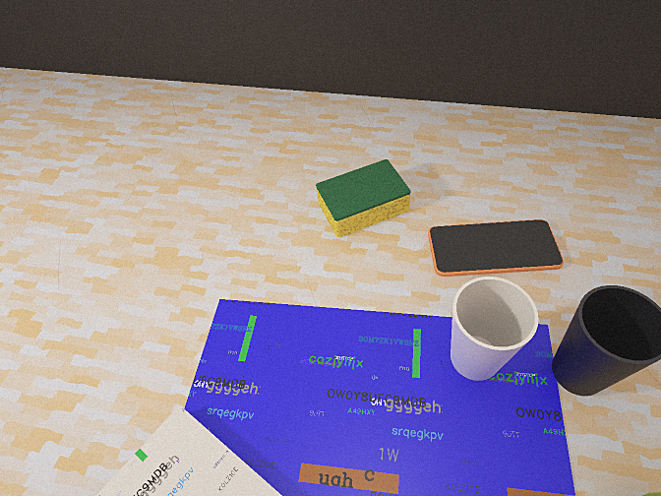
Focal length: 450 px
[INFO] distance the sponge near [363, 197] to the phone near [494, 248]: 17.5 centimetres
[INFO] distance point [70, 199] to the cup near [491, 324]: 60.8 centimetres
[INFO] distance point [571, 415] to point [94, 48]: 92.9 centimetres
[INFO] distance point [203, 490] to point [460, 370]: 27.0 centimetres
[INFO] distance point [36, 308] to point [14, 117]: 43.6 centimetres
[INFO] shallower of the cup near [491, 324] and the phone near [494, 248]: the cup
